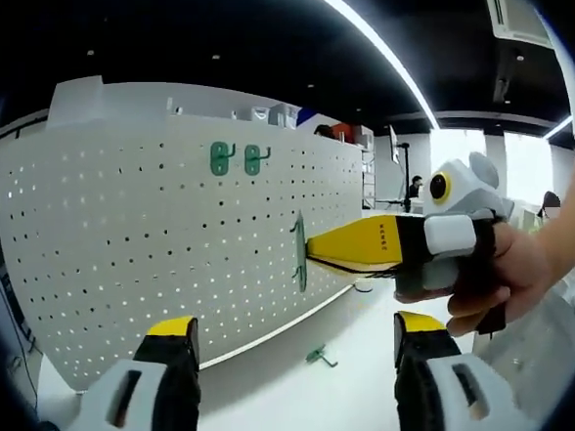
Compute the depth of the surface at 344,148 in camera coordinates. (in millimetres)
About 438 mm.

Let me know the depth of the surface at 262,107. (in millimetres)
About 2518 mm.

Report the depth value at the surface at 227,321. (in millimetres)
About 282 mm.

I'm wondering how far the surface at 193,157 is from the surface at 262,107. (in millimetres)
About 2682 mm.

distance camera the surface at 193,157
(in millimetres)
About 230 mm.

So which is further, the surface at 166,199 or the surface at 383,180?
The surface at 383,180.

Need depth of the surface at 271,347 from the camera. (in millimetres)
About 317 mm.

